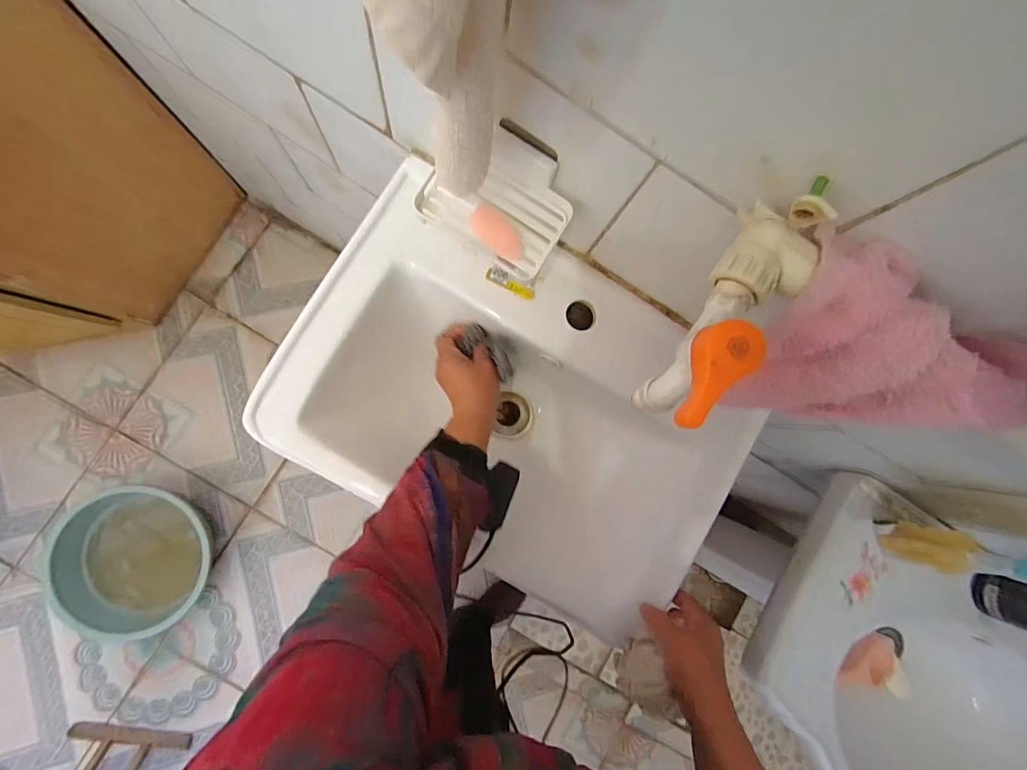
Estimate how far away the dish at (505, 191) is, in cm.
38.9
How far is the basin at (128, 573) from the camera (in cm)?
108.0
